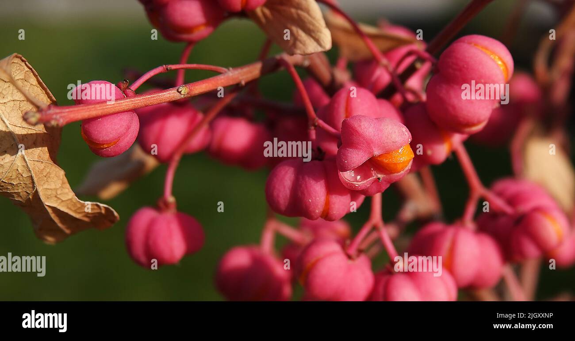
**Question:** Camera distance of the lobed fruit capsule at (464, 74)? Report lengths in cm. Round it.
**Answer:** 13cm

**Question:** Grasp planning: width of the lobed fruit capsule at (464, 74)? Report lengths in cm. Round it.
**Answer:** 1cm

